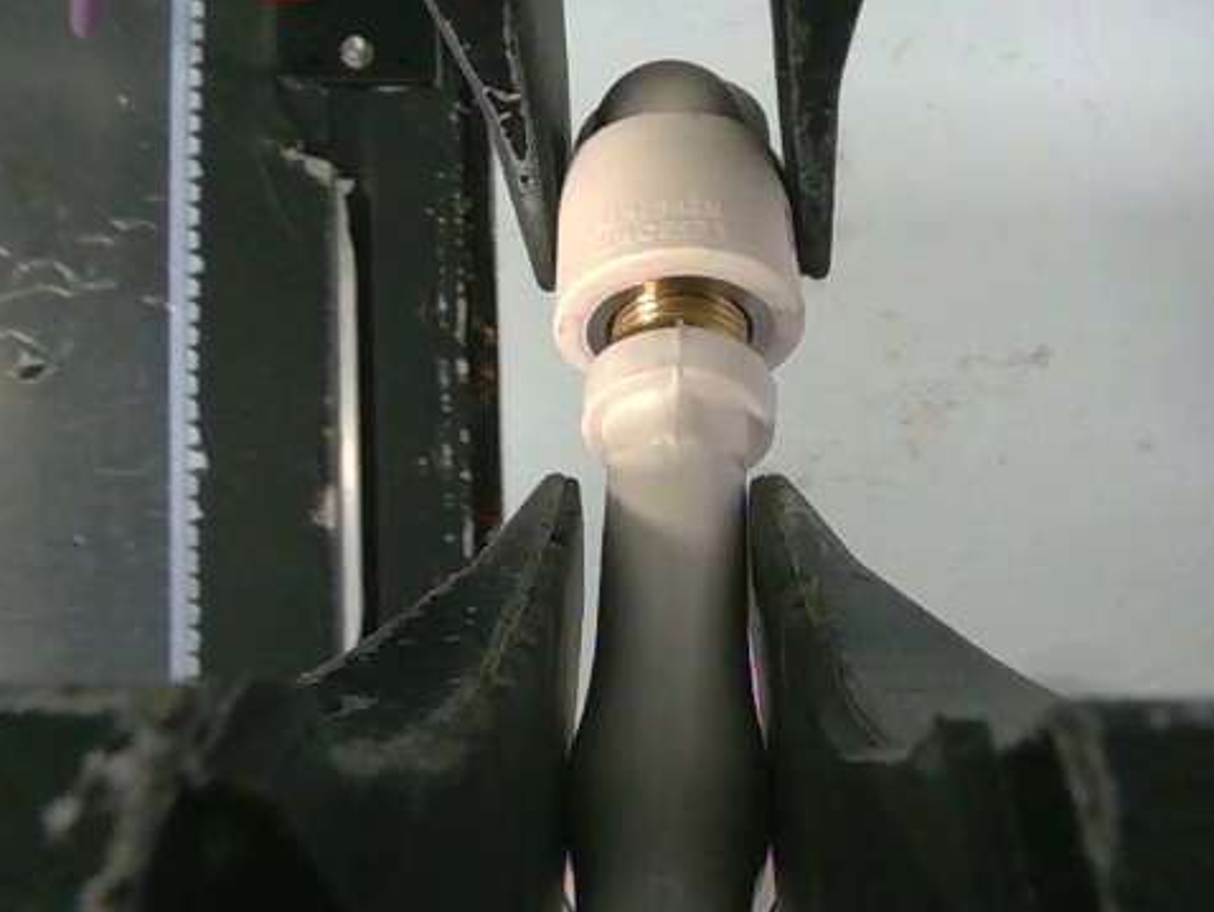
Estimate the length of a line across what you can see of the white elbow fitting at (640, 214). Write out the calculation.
Actual size ≈ 3.4 cm
Edges: (560, 216), (789, 213)
Size in the image = √((789 − 560)² + (216 − 213)²) = 229 px
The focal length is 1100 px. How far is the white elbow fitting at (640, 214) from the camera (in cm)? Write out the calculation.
Depth = focal length × actual size ÷ size in the image = 1100 × 3.4 ÷ 229 = 16.3 cm
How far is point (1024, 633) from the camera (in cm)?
53.2
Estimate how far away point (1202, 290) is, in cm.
56.7
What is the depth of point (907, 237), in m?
0.546
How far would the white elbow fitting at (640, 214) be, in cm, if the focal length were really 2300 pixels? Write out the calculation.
Depth = focal length × actual size ÷ size in the image = 2300 × 3.4 ÷ 229 = 34.1 cm
